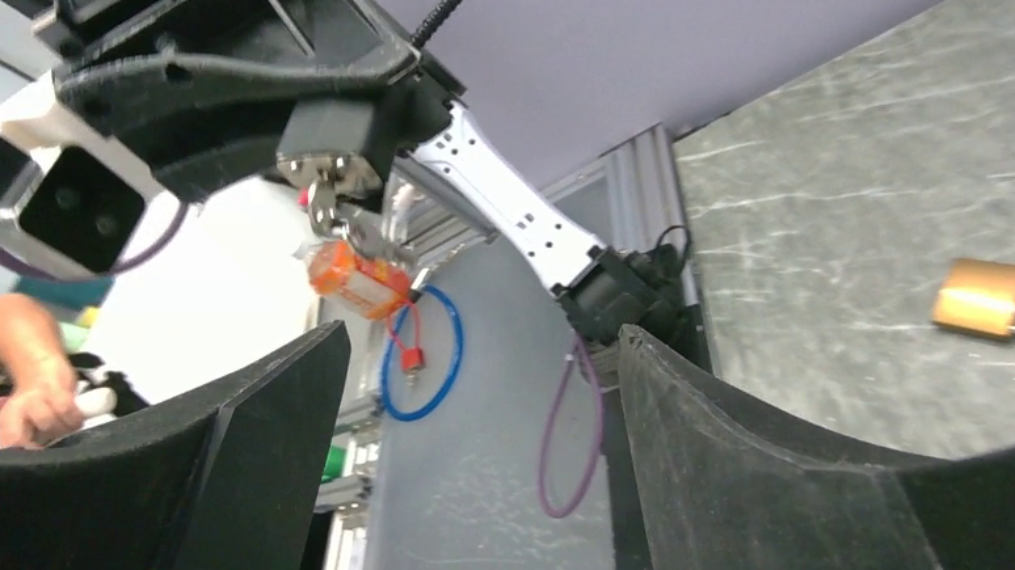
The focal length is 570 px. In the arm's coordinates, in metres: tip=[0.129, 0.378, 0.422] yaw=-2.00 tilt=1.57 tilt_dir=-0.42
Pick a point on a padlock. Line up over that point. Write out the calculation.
Padlock: pixel (980, 299)
Spot straight below the gripper: below the image
Offset right in the image ~ 0.131 m
Offset up in the image ~ 0.165 m
Image right, in the arm's axes = (cos(yaw), sin(yaw)) = (cos(-2.00), sin(-2.00)) = (-0.416, -0.909)
Image up, in the arm's axes = (-sin(yaw), cos(yaw)) = (0.909, -0.416)
Move = offset right * image right + offset up * image up = 0.131 * (-0.416, -0.909) + 0.165 * (0.909, -0.416) = (0.095, -0.188) m
Target = tip + move = (0.129, 0.378) + (0.095, -0.188) = (0.224, 0.190) m
Length of the move = sqrt(0.095**2 + (-0.188)**2) = 0.211 m
Lined up before the move (within 0.02 m)? 0.211 >= 0.02, so no
